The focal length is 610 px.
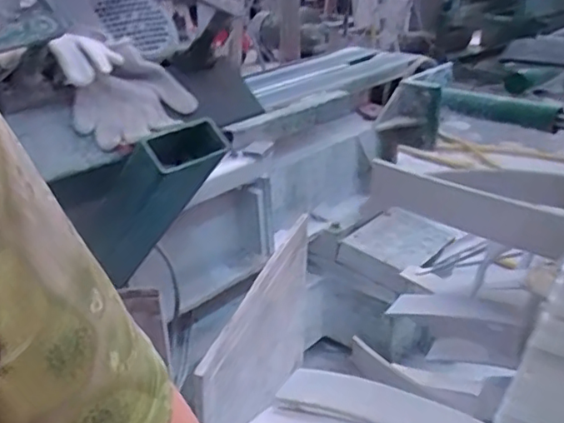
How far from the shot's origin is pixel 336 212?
178.1 cm

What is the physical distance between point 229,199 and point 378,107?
0.724 metres

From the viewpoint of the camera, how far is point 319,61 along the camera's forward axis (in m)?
2.104

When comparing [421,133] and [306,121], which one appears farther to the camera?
[421,133]

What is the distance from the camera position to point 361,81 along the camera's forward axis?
1.791 m

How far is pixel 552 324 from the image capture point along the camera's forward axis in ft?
1.187

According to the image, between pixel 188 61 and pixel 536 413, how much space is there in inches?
22.69

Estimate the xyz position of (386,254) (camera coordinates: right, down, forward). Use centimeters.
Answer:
(29.3, 12.1, 171.1)

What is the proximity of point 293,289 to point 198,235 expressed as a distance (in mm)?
334

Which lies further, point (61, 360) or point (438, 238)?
point (438, 238)

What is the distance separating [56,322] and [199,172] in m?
0.582

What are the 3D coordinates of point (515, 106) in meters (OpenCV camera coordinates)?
(0.782, -0.351, 2.042)

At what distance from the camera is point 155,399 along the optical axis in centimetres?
27.6

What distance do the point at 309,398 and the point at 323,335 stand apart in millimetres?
1328

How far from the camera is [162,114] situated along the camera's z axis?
731 mm

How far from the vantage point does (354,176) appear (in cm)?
183.5

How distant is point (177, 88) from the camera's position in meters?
0.751

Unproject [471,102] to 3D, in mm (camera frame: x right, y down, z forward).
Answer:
(663, -379, 2125)

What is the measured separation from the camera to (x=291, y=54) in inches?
83.85

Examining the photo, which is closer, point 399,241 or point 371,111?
point 399,241

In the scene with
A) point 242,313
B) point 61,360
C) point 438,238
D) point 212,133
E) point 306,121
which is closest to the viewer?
point 61,360

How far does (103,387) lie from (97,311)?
3.1 cm

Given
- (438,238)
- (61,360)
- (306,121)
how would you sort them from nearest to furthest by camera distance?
(61,360) < (306,121) < (438,238)
